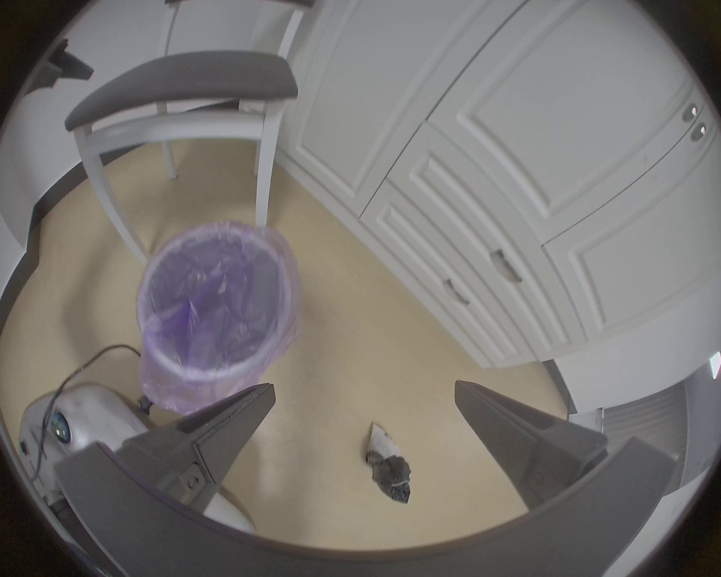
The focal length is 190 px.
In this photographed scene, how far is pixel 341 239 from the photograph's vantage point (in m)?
0.682

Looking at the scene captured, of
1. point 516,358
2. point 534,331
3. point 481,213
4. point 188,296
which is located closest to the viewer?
point 188,296

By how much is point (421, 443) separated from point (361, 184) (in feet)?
2.718

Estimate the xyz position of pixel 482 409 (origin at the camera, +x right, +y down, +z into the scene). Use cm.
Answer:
(5.0, 4.9, 6.4)

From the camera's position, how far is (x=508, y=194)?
342 mm

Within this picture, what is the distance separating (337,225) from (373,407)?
2.021 ft

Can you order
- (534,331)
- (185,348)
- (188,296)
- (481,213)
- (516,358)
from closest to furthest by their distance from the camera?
(185,348) → (188,296) → (481,213) → (534,331) → (516,358)

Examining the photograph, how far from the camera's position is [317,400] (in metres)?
0.443

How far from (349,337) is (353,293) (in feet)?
0.473

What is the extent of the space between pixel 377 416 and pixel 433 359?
0.288m

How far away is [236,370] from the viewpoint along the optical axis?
20.6 centimetres

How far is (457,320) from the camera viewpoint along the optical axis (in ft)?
2.148

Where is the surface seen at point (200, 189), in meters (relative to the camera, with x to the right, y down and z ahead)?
(-0.553, -0.344, 0.505)

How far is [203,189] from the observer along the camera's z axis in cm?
51.0

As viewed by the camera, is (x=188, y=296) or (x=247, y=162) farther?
(x=247, y=162)

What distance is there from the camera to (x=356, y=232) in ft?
2.293

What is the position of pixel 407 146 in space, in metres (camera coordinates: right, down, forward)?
(0.114, -0.350, 0.405)

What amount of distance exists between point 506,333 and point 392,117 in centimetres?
71.7

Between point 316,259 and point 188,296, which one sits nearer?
point 188,296

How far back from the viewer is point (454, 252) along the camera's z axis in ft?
1.686

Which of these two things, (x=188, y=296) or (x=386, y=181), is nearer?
(x=188, y=296)

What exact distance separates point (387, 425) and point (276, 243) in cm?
54.4

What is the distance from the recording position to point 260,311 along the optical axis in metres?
0.246
